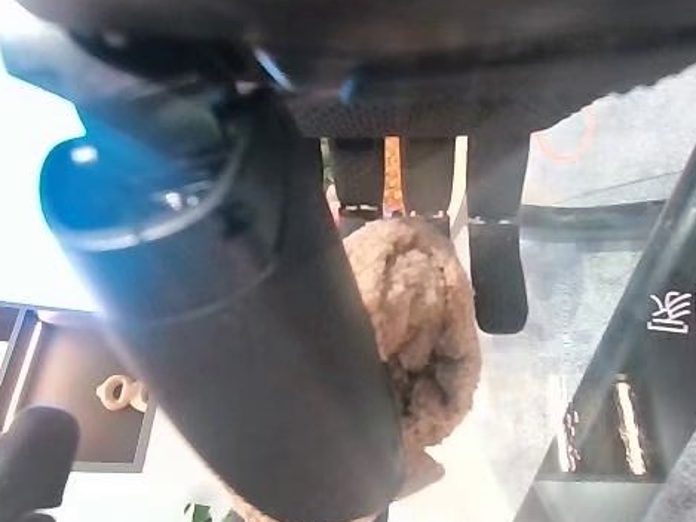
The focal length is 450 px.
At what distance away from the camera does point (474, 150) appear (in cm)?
11.1

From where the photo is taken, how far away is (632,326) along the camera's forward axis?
0.860 ft

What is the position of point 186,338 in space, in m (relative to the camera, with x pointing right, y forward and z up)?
(-0.022, 0.064, -0.011)

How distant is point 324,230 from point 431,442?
2.28 inches

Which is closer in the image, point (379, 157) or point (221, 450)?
point (221, 450)

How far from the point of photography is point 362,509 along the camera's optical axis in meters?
0.095

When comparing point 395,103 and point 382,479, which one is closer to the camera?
point 395,103

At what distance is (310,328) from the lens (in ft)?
0.228

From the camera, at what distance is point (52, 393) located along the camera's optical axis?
1.442m

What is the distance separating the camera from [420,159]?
0.385 ft

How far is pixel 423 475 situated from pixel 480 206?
0.231 ft

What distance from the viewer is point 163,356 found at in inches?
2.59

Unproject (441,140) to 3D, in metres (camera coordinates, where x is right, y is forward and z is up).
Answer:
(0.024, 0.111, 0.031)

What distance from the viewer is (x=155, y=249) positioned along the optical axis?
58 millimetres

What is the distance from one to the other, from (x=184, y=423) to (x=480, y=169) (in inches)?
3.50

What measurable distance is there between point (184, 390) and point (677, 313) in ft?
0.875

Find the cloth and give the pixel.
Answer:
[417, 313]
